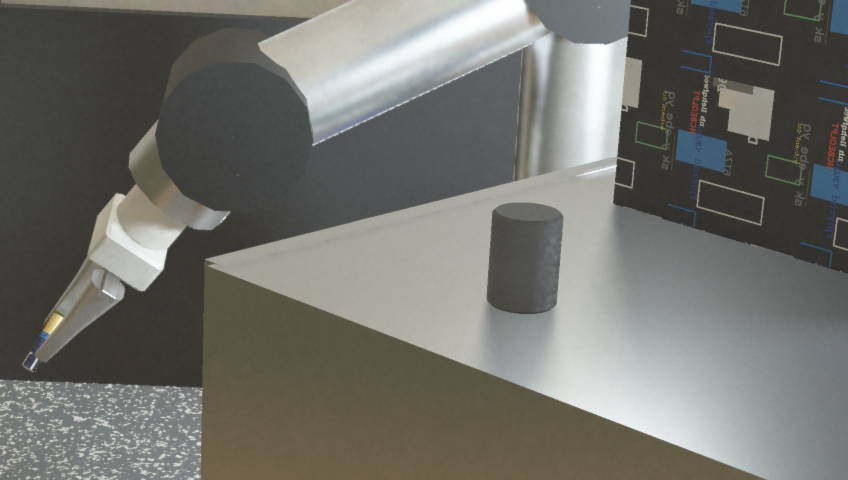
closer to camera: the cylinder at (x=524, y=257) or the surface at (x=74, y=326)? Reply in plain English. Closer: the cylinder at (x=524, y=257)
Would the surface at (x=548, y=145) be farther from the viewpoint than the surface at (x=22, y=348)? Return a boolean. False
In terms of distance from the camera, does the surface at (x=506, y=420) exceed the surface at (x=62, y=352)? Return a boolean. False
